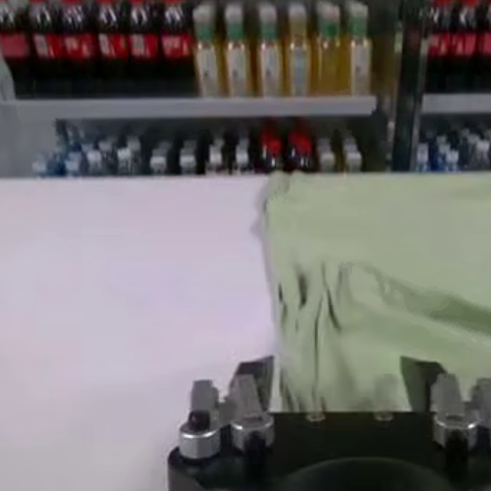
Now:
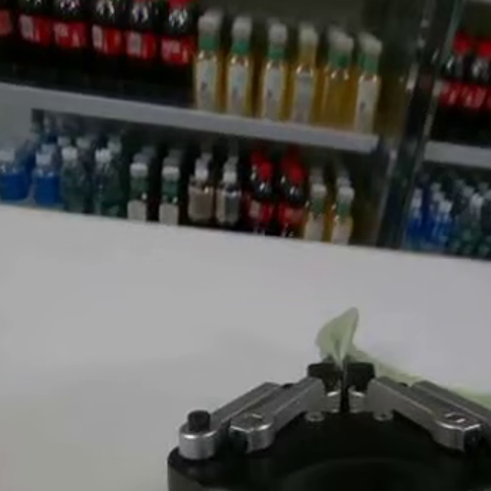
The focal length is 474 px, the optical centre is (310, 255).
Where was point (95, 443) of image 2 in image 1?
[137, 317]
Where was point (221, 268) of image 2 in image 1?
[227, 203]
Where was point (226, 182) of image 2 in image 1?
[240, 162]
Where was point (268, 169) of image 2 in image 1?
[277, 145]
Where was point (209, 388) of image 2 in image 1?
[221, 279]
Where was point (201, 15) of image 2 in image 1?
[194, 8]
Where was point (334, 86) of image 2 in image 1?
[327, 55]
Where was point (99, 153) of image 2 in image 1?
[120, 152]
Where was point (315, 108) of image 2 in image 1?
[312, 79]
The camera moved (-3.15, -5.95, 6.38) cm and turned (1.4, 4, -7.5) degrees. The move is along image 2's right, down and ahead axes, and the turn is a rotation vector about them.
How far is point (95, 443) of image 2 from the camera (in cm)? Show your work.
In image 1: (137, 317)
Lens distortion: small
Corrected for the turn = (137, 317) rotated by (-1.4, -4, 7.5) degrees = (90, 305)
Shift in y = 305 - 443 = -138 px
Pixels from centre = 305 - 255 = 50 px
Depth = (focal length * move down - pixels from centre * move ahead) / shift = (474 * (-5.95) - 50 * 6.38) / (-138) = (-2820.3 - 319) / (-138) = -3139.3 / (-138) = 22.7 cm
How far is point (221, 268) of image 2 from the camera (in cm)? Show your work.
In image 1: (227, 203)
Lens distortion: small
Corrected for the turn = (227, 203) rotated by (-1.4, -4, 7.5) degrees = (200, 201)
Shift in y = 201 - 268 = -67 px
Pixels from centre = 201 - 255 = -54 px
Depth = (focal length * move down - pixels from centre * move ahead) / shift = (474 * (-5.95) - (-54) * 6.38) / (-67) = (-2820.3 - (-344.52)) / (-67) = -2475.78 / (-67) = 37.0 cm
